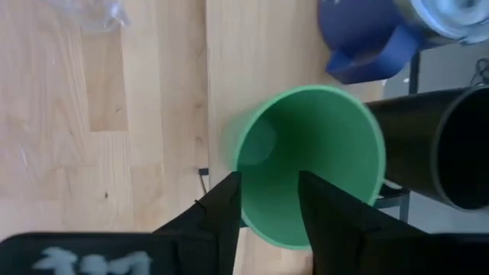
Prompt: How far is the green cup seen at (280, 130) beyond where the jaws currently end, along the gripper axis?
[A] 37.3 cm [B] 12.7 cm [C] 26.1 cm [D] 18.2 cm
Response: B

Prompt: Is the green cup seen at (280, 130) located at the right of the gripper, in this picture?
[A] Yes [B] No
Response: A

